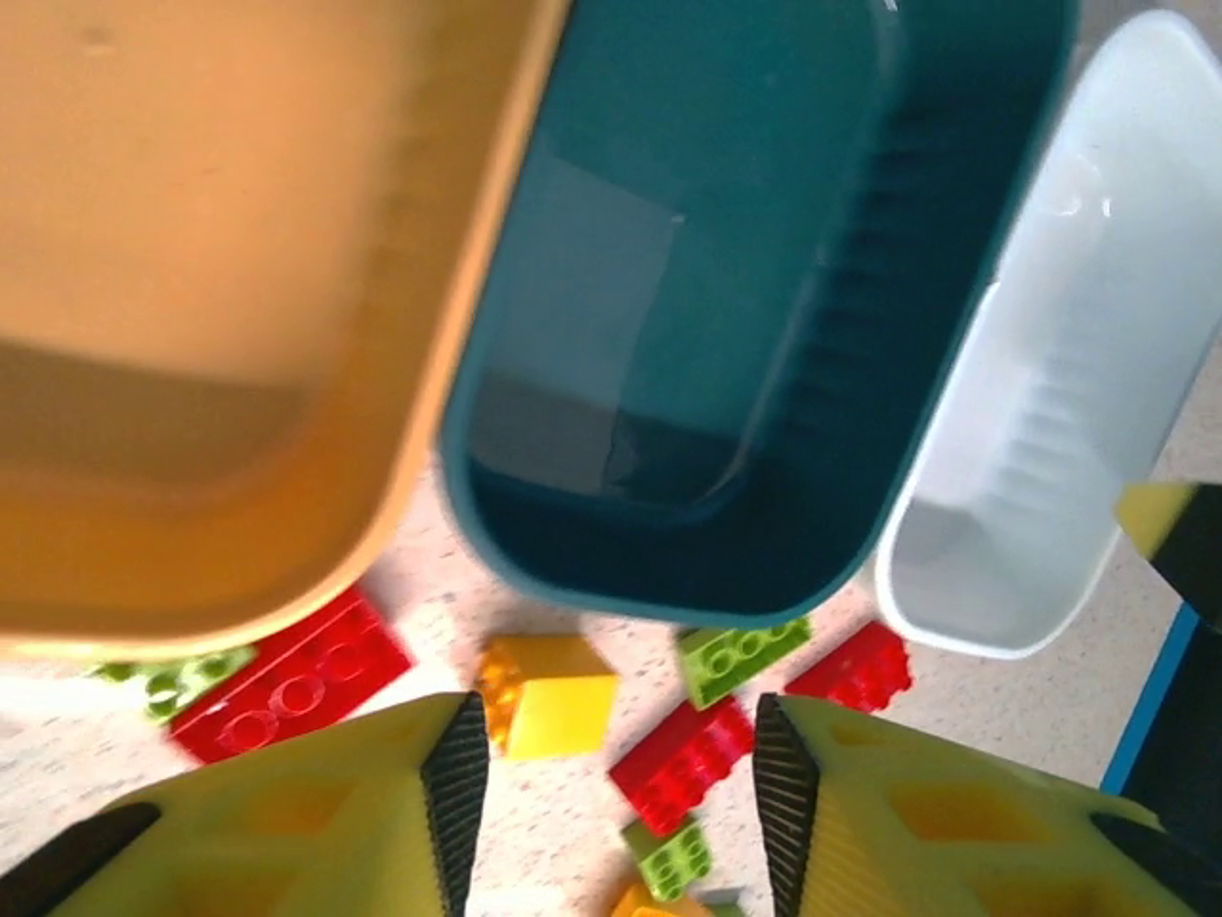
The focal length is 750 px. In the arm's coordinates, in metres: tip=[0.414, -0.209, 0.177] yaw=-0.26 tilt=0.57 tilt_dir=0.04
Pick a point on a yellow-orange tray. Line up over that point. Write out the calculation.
Yellow-orange tray: at (191, 287)
Spot straight below the gripper: (406, 496)
Offset right in the picture ≈ -0.035 m
Offset up in the picture ≈ 0.046 m
Picture right, in the arm's axes = (cos(yaw), sin(yaw)) = (cos(-0.26), sin(-0.26)) = (0.966, -0.257)
Picture up, in the arm's axes = (-sin(yaw), cos(yaw)) = (0.257, 0.966)
Move = offset right × picture right + offset up × picture up = -0.035 × (0.966, -0.257) + 0.046 × (0.257, 0.966) = (-0.022, 0.053) m
Target = tip + move = (0.414, -0.209) + (-0.022, 0.053) = (0.392, -0.156) m
Distance to move = √((-0.022)² + 0.053²) = 0.057 m
Lined up before moving (within 0.02 m)? 0.057 ≥ 0.02, so no
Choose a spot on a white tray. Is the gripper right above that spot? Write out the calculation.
White tray: at (1051, 421)
Spot straight below the gripper: (406, 496)
Offset right in the picture ≈ 0.334 m
Offset up in the picture ≈ -0.037 m (measured parallel to the ground, though from here the point appears above the landing spot)
Picture right, in the arm's axes = (cos(yaw), sin(yaw)) = (cos(-0.26), sin(-0.26)) = (0.966, -0.257)
Picture up, in the arm's axes = (-sin(yaw), cos(yaw)) = (0.257, 0.966)
Move = offset right × picture right + offset up × picture up = 0.334 × (0.966, -0.257) + (-0.037) × (0.257, 0.966) = (0.313, -0.122) m
Target = tip + move = (0.414, -0.209) + (0.313, -0.122) = (0.727, -0.331) m
Distance to move = √(0.313² + (-0.122)²) = 0.336 m
Lined up (within 0.02 m)? 0.336 ≥ 0.02, so no
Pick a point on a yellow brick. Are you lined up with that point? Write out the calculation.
Yellow brick: at (545, 692)
Spot straight below the gripper: (406, 496)
Offset right in the picture ≈ 0.048 m
Offset up in the picture ≈ -0.092 m
Picture right, in the arm's axes = (cos(yaw), sin(yaw)) = (cos(-0.26), sin(-0.26)) = (0.966, -0.257)
Picture up, in the arm's axes = (-sin(yaw), cos(yaw)) = (0.257, 0.966)
Move = offset right × picture right + offset up × picture up = 0.048 × (0.966, -0.257) + (-0.092) × (0.257, 0.966) = (0.023, -0.101) m
Target = tip + move = (0.414, -0.209) + (0.023, -0.101) = (0.437, -0.310) m
Distance to move = √(0.023² + (-0.101)²) = 0.104 m
Lined up (within 0.02 m)? 0.104 ≥ 0.02, so no
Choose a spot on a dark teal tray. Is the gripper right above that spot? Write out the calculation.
Dark teal tray: at (726, 249)
Spot straight below the gripper: (406, 496)
Offset right in the picture ≈ 0.138 m
Offset up in the picture ≈ 0.050 m
Picture right, in the arm's axes = (cos(yaw), sin(yaw)) = (cos(-0.26), sin(-0.26)) = (0.966, -0.257)
Picture up, in the arm's axes = (-sin(yaw), cos(yaw)) = (0.257, 0.966)
Move = offset right × picture right + offset up × picture up = 0.138 × (0.966, -0.257) + 0.050 × (0.257, 0.966) = (0.146, 0.013) m
Target = tip + move = (0.414, -0.209) + (0.146, 0.013) = (0.560, -0.196) m
Distance to move = √(0.146² + 0.013²) = 0.147 m
Lined up (within 0.02 m)? 0.147 ≥ 0.02, so no
